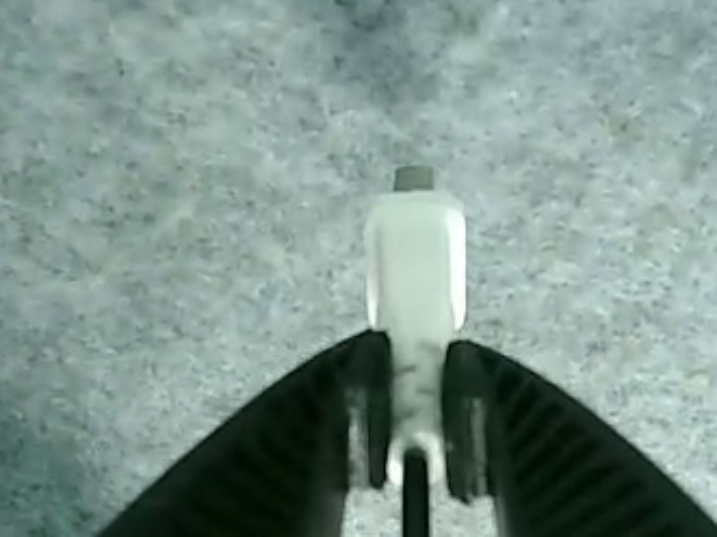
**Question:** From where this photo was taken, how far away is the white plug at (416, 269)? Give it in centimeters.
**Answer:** 13.4 cm.

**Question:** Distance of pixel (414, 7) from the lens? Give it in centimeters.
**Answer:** Roughly 16.7 cm.

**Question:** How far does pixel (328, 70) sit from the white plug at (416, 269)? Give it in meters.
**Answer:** Around 0.057 m, point to point.

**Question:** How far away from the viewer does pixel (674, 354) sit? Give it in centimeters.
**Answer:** Maybe 20.0 cm.

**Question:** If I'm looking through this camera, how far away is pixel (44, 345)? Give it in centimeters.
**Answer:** The depth is 22.3 cm.

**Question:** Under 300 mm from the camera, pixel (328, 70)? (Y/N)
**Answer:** Y

